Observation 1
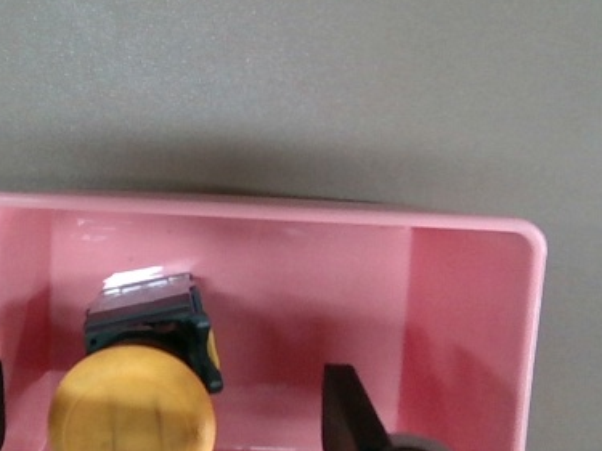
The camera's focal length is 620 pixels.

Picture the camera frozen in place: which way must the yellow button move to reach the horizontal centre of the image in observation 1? Right.
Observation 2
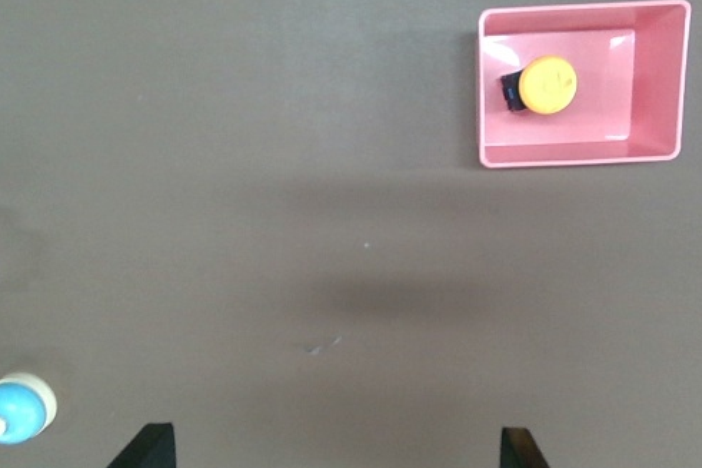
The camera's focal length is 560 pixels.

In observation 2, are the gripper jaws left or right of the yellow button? Left.
